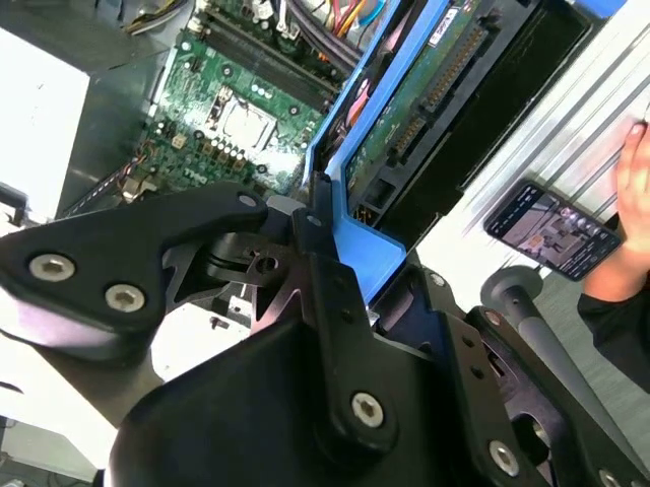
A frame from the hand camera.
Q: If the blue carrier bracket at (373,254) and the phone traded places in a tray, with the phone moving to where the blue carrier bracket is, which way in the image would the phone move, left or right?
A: left
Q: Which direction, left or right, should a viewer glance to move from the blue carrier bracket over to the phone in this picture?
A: right
